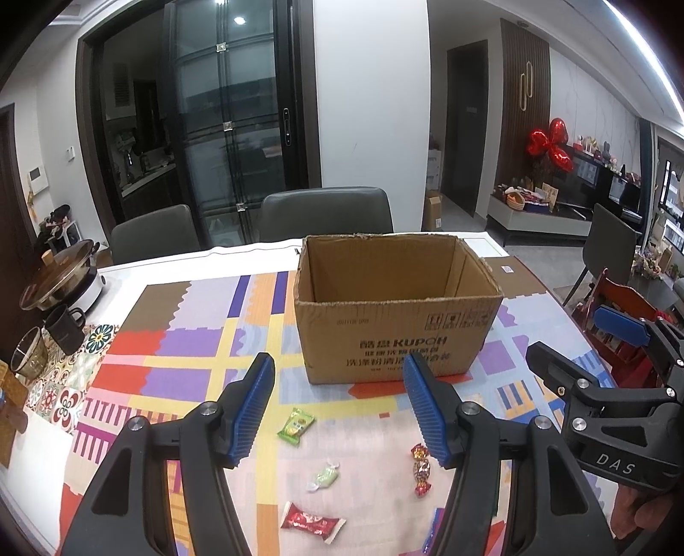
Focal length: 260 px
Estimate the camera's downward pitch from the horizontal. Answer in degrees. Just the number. 35
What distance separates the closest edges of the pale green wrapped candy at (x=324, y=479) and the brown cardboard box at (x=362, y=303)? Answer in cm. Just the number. 11.1
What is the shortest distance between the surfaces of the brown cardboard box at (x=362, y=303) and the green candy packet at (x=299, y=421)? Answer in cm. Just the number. 4.1
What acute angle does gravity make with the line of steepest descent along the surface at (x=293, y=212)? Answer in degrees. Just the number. 28
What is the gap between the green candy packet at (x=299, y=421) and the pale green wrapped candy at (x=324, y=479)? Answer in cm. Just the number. 4.5
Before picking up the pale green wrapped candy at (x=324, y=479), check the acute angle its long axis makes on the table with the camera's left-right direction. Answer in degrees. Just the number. 52
